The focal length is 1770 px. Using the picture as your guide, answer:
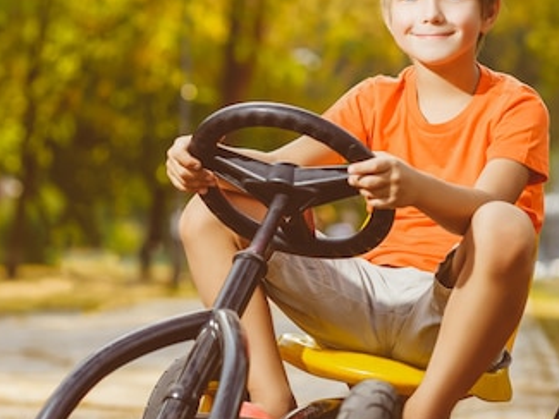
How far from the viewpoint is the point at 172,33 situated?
30.7m

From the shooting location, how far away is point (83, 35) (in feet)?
103

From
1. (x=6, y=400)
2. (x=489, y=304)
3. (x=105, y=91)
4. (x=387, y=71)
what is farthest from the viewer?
(x=387, y=71)

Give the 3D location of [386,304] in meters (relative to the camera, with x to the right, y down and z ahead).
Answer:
(0.27, 0.24, 4.49)

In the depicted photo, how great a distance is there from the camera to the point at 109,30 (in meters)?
30.6

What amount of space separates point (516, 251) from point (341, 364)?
1.93 feet

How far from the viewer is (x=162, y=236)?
33.7 m

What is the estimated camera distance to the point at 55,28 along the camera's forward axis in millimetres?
31431

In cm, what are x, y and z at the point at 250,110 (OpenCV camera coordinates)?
(-7, -23, 405)

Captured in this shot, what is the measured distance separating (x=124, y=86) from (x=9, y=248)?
354cm

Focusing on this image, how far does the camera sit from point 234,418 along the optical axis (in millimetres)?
3738

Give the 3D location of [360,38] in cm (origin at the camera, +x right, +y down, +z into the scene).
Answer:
(141, -300, 3118)

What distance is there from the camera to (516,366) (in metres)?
12.9

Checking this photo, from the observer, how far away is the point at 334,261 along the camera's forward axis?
15.0 feet

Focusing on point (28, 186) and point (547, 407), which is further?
point (28, 186)

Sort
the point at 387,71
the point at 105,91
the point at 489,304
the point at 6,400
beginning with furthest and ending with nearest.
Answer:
the point at 387,71 → the point at 105,91 → the point at 6,400 → the point at 489,304

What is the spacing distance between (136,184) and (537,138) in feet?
96.2

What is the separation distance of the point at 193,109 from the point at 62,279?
13.5 feet

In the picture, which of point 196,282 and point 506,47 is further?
point 506,47

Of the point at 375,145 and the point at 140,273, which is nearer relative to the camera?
the point at 375,145

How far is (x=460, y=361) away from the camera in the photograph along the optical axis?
4.25 m

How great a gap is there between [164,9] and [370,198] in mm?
25997

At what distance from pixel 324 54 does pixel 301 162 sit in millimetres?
28731
